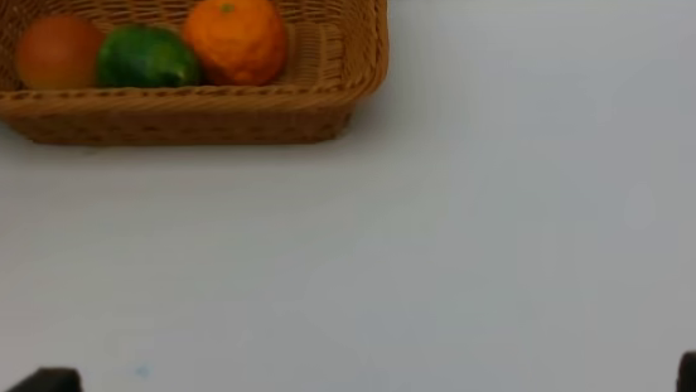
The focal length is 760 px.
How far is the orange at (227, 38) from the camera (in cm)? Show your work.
Real size ≈ 7.6 cm
Endpoints: (184, 38), (286, 38)
Size in the image = 286 - 184 = 102 px
Distance from the camera = focal length · real size / size in the image = 760 · 7.6 / 102 = 56.6 cm
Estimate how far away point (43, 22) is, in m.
0.549
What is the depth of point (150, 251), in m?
0.490
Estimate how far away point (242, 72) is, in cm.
55.5
